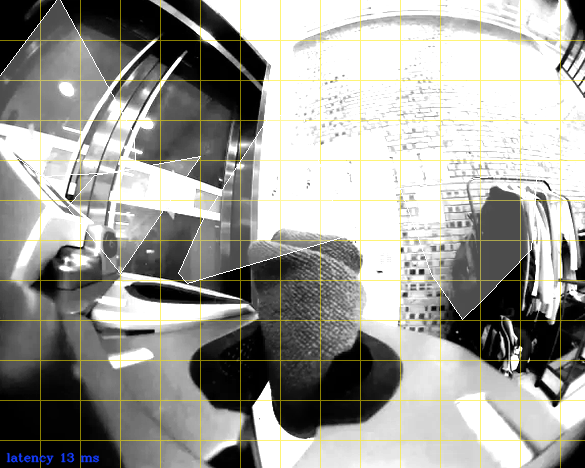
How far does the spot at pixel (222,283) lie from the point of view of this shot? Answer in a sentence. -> The estimated depth of the spot at pixel (222,283) from the camera is 106.1 centimeters.
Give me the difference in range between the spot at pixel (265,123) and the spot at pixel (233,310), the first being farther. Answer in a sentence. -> Relative to the camera, the spot at pixel (265,123) is deeper than the spot at pixel (233,310) by 113.8 centimeters.
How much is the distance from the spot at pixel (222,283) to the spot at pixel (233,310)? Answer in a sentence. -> The spot at pixel (222,283) and the spot at pixel (233,310) are 111.4 centimeters apart.
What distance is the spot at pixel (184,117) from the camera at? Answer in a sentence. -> The distance between the lens and the spot at pixel (184,117) is 81.8 centimeters.
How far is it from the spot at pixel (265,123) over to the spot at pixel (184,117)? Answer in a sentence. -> The actual distance between the spot at pixel (265,123) and the spot at pixel (184,117) is close to 69.1 centimeters.
